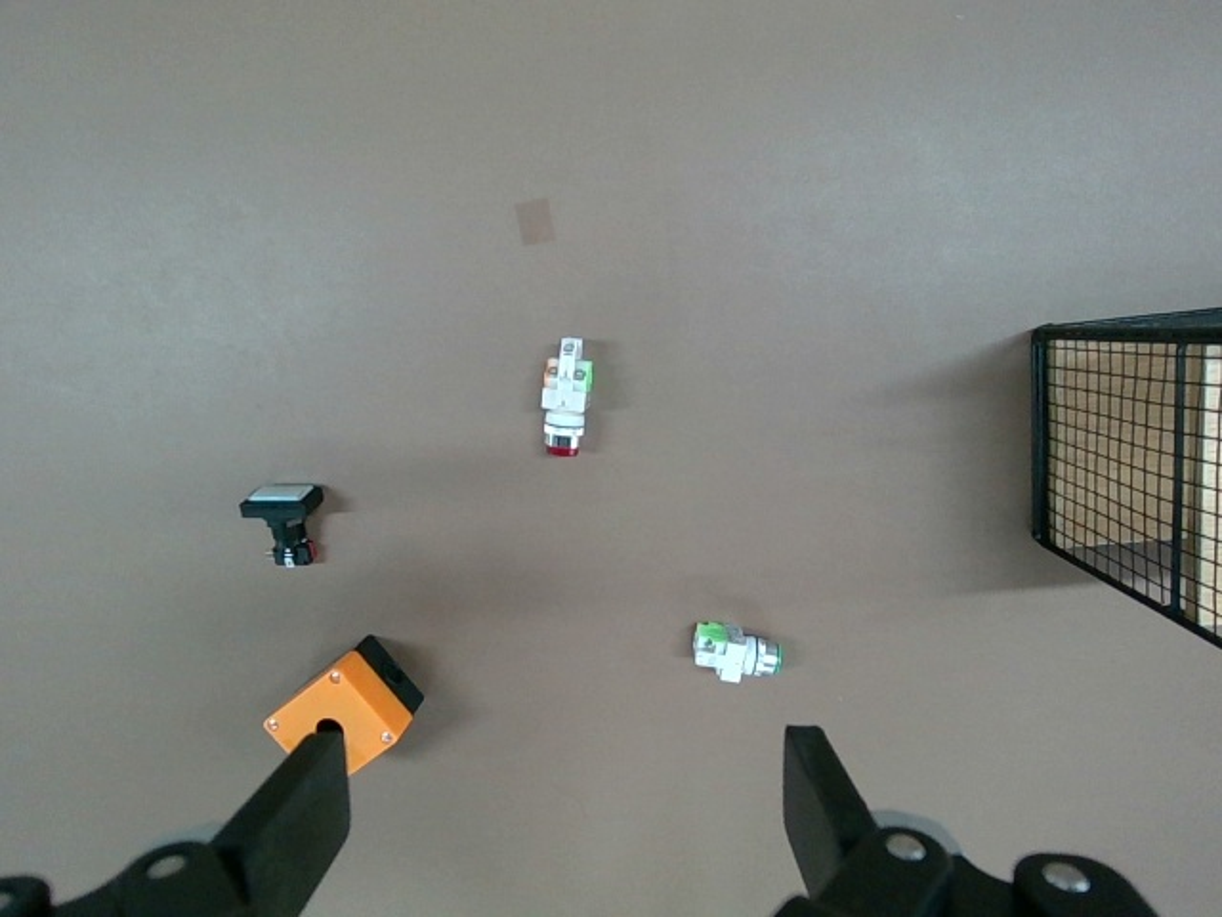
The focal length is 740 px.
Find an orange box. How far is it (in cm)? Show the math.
Location: (342, 703)
Endpoints: (316, 678), (378, 753)
Size in pixels = √((378 − 316)² + (753 − 678)²) = 97 px
Physical size ≈ 7.1 cm
Distance = focal length × physical size ÷ size in pixels = 740 × 7.1 ÷ 97 = 54.2 cm
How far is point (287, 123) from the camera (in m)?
0.524
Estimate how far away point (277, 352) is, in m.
0.557
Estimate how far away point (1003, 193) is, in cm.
50.2
